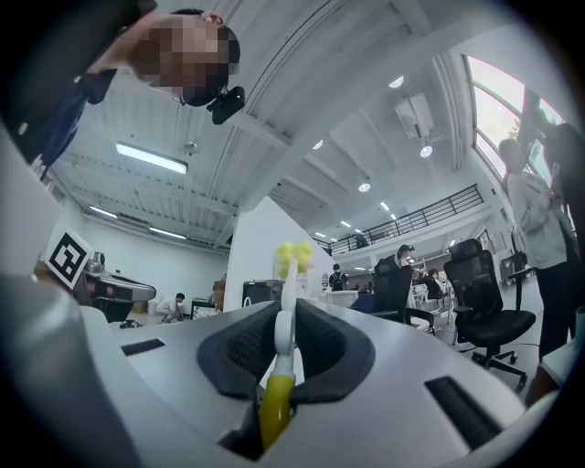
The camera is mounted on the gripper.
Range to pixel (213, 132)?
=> 1.39 m
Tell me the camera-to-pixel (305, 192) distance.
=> 7.16 m
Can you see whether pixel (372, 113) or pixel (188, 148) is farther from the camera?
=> pixel (372, 113)
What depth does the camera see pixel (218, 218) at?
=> 3.43 m
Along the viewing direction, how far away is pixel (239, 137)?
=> 1.50 m
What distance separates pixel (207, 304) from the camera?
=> 2.41 m
